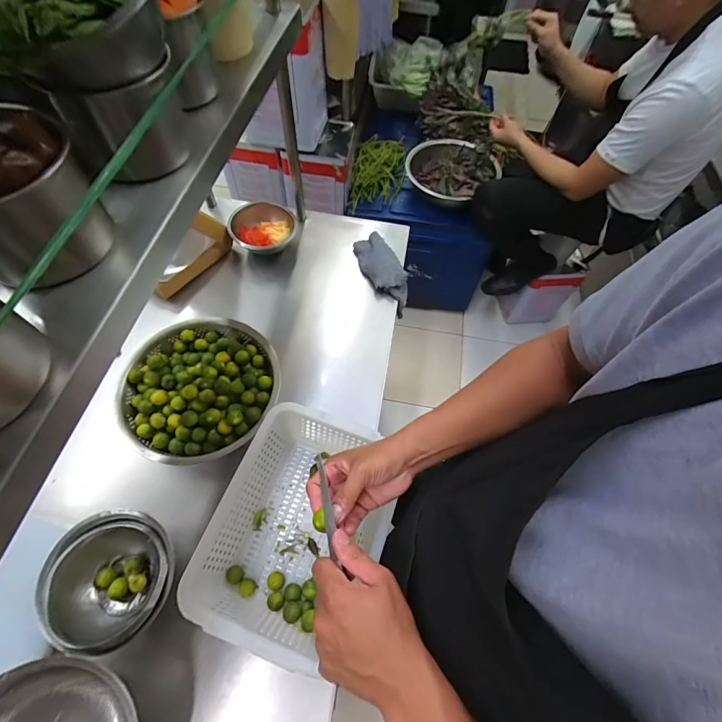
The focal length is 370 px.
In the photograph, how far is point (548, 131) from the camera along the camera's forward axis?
1895mm

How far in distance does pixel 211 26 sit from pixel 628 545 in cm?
63.9

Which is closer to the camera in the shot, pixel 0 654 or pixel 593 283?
pixel 0 654

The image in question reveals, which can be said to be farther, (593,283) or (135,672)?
(593,283)

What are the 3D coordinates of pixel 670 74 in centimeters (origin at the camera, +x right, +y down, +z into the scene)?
(72.2, -66.8, 86.2)

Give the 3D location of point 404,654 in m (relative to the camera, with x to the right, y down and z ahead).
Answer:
(0.038, 0.258, 0.326)

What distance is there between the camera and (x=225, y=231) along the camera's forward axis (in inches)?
33.30

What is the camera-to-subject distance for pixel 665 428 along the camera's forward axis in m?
0.234

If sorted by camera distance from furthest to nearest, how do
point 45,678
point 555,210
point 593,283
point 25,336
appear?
1. point 593,283
2. point 555,210
3. point 45,678
4. point 25,336

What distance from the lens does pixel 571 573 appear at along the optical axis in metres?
0.246

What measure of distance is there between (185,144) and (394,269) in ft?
1.677

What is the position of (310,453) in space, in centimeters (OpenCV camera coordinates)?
(-9.0, 16.6, 66.3)

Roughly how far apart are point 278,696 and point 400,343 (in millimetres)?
1488

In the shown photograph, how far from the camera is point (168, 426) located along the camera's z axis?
616mm

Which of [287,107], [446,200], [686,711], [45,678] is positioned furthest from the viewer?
[446,200]

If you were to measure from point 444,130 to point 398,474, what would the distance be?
4.803ft

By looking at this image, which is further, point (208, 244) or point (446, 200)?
point (446, 200)

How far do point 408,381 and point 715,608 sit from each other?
1.718 metres

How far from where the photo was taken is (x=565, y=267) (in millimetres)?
1629

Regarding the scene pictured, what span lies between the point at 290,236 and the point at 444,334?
3.886 ft

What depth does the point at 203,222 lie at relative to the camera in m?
0.808

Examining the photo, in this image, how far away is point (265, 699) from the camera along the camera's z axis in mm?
513

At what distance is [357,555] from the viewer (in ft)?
1.229
